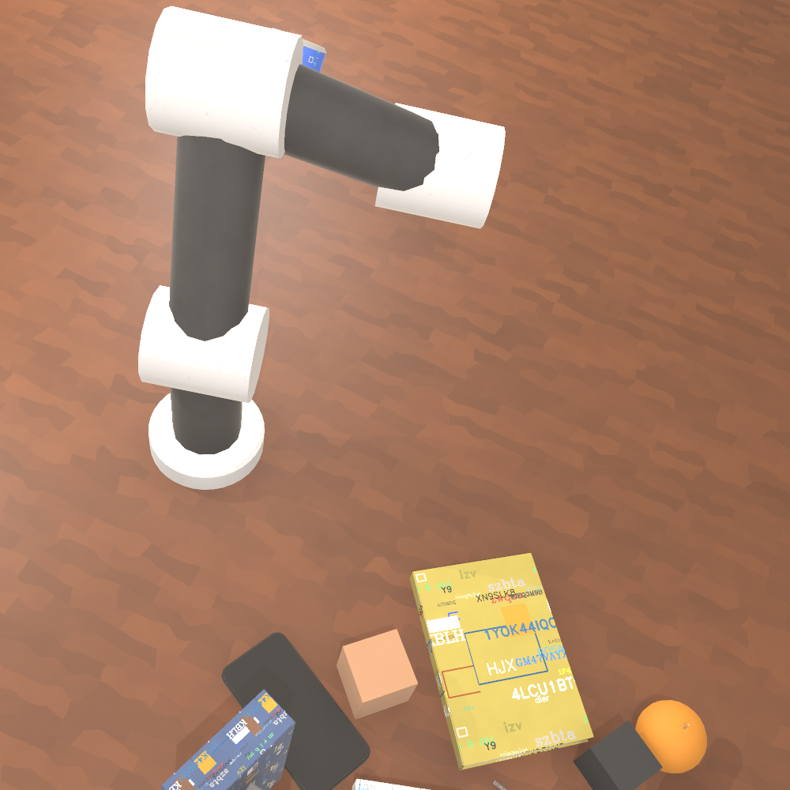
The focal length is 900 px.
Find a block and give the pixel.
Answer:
[618,761]

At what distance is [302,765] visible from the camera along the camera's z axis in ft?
2.803

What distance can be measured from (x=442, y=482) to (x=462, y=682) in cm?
24.4

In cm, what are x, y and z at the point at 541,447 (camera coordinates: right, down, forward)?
(18.2, 6.5, 112.1)

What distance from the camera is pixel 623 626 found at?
1000mm

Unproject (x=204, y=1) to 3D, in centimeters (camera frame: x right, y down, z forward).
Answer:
(-32.6, -67.1, 154.0)

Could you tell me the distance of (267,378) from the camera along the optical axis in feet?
3.652

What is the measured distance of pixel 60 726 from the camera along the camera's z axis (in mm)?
848

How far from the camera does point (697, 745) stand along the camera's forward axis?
2.874ft

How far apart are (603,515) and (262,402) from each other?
1.415 feet

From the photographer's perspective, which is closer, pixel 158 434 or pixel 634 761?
pixel 634 761

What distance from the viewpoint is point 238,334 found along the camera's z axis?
0.854m

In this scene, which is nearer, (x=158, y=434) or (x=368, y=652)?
(x=368, y=652)

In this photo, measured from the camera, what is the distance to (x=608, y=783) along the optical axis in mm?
860

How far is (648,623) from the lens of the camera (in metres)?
1.007

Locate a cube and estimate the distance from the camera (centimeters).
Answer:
[376,673], 86.7 centimeters

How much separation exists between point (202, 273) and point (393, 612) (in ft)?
1.356

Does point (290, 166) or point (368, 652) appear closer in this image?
point (368, 652)

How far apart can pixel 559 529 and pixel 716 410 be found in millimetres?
308
